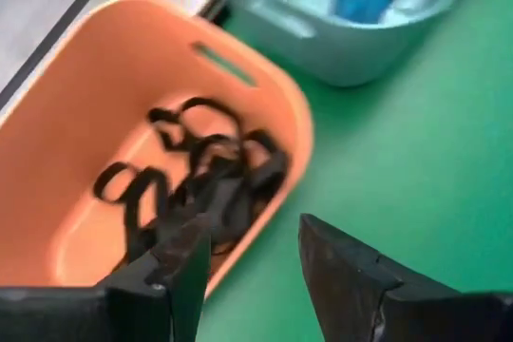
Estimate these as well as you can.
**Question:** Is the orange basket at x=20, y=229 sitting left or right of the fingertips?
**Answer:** left

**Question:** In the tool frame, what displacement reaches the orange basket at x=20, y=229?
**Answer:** left by 19.8 cm, down by 8.5 cm, forward by 14.4 cm

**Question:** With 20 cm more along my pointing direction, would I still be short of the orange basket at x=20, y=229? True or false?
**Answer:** false

